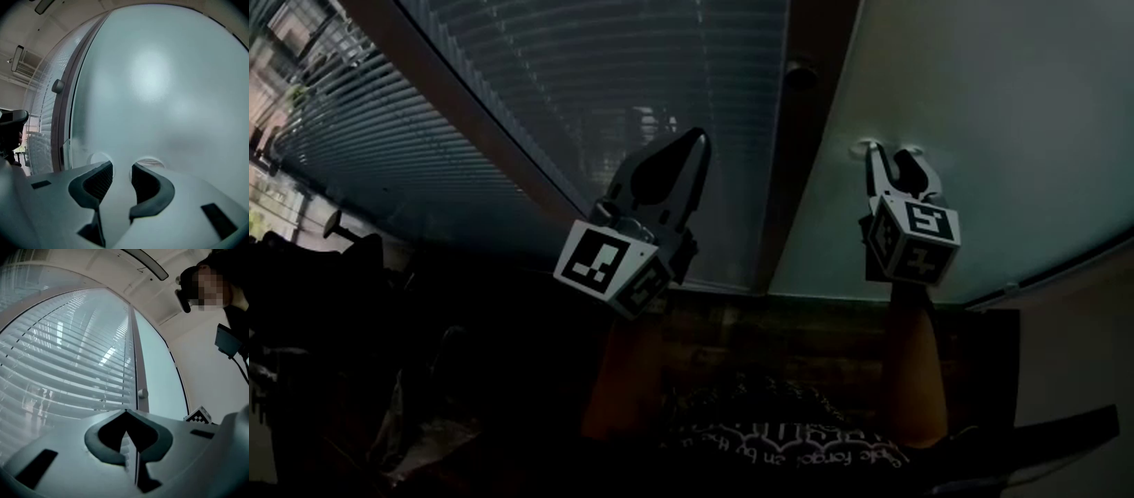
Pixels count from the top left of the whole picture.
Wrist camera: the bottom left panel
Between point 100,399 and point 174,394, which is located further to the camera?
point 174,394

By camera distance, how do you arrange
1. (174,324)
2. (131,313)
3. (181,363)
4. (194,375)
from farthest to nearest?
(174,324) > (181,363) > (194,375) > (131,313)

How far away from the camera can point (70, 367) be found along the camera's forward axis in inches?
5.68

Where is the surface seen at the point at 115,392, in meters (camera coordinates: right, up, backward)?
(-0.021, -0.046, -0.176)

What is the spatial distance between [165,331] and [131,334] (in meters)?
2.00

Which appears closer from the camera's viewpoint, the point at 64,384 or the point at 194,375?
the point at 64,384

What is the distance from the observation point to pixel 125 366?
23.3 centimetres

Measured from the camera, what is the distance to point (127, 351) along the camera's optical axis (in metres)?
0.27

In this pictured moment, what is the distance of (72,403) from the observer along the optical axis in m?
0.13

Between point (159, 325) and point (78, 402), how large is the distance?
106.39 inches

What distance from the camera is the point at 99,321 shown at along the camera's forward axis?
0.25m

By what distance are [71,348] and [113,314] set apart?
33.9 cm

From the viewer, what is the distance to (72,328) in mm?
165

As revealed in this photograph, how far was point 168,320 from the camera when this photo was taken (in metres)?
1.75

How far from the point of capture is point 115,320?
0.33m

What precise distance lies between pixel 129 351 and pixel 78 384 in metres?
0.21

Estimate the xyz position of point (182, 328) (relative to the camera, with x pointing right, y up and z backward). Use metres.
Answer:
(1.356, 1.072, -1.295)

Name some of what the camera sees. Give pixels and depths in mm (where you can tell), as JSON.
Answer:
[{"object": "white ceiling", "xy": [117, 269]}, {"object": "blinds", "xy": [59, 361], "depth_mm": 135}]
